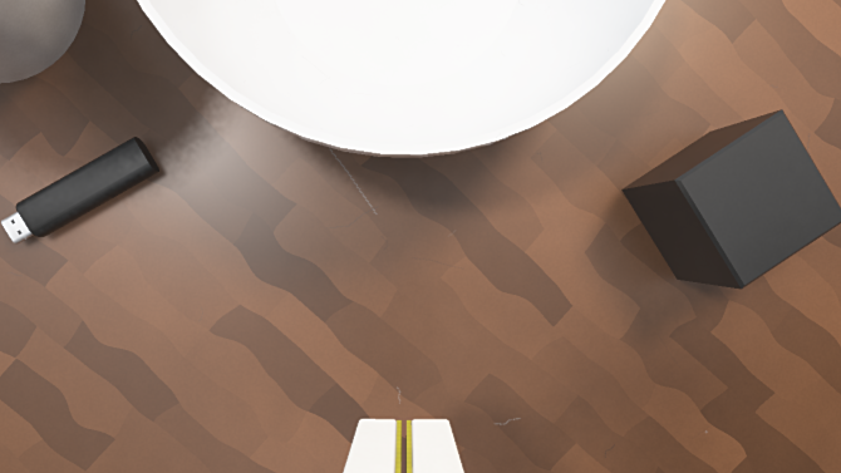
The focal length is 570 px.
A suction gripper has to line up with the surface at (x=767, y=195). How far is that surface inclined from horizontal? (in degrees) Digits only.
0
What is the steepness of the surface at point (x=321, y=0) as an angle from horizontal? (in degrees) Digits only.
0
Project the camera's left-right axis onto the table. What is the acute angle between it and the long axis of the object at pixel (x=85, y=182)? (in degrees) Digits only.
30
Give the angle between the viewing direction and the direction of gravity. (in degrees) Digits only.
4
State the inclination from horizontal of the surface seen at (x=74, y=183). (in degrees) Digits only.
2
